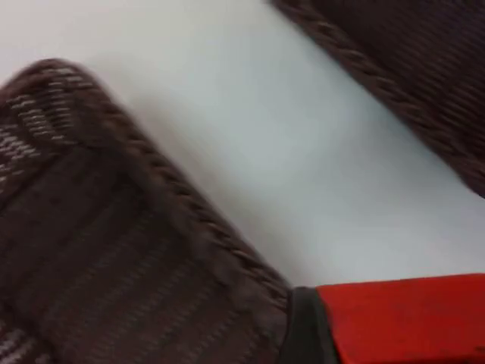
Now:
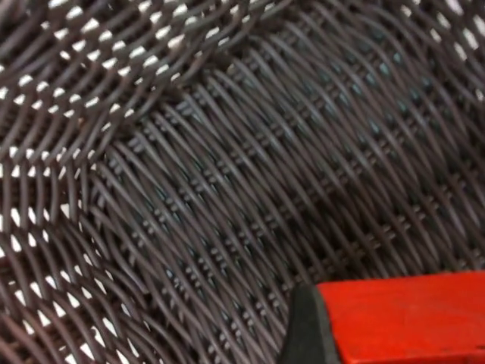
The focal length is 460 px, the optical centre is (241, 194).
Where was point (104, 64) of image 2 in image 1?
out of view
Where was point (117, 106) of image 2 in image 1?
out of view
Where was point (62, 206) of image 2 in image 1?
out of view
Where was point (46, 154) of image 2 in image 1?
out of view
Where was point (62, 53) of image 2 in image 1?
out of view
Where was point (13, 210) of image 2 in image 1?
out of view
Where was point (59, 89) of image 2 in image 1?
out of view
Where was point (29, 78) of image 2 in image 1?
out of view
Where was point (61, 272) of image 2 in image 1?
out of view
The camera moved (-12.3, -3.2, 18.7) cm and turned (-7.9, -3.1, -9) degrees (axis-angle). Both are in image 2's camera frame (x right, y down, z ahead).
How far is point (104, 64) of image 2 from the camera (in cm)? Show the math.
In image 1: out of view, so can't triangulate
Depth by eye ≈ 14.3 cm
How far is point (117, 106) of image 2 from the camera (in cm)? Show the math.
In image 1: out of view, so can't triangulate
Depth by eye ≈ 15.7 cm
